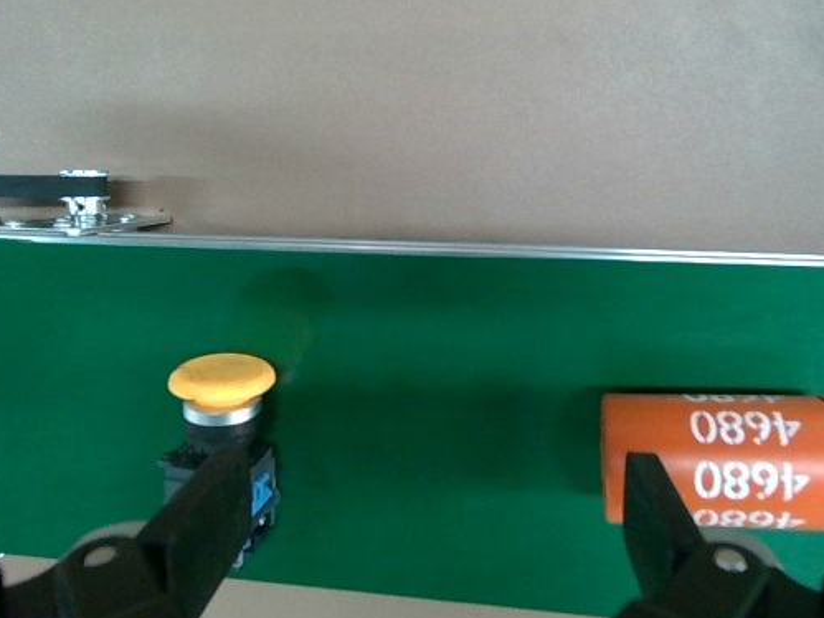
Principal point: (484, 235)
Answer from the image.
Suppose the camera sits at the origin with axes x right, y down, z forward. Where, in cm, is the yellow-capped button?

(-10.2, 5.6, 24.5)

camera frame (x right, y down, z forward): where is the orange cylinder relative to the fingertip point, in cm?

(9.9, 1.5, 4.8)

